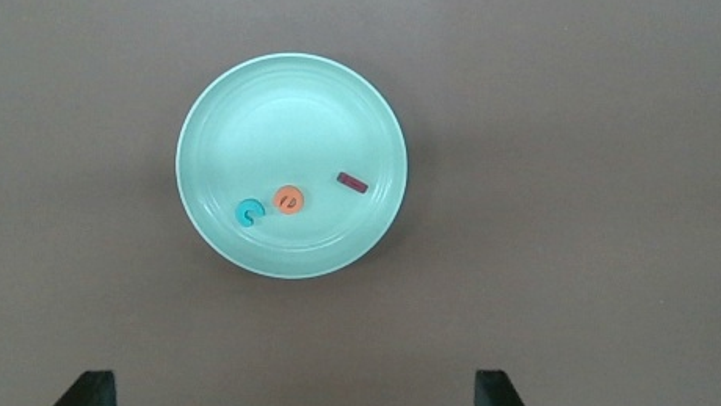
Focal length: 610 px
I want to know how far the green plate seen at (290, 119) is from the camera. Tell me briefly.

Approximately 0.539 m.

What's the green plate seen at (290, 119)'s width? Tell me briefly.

0.199 m

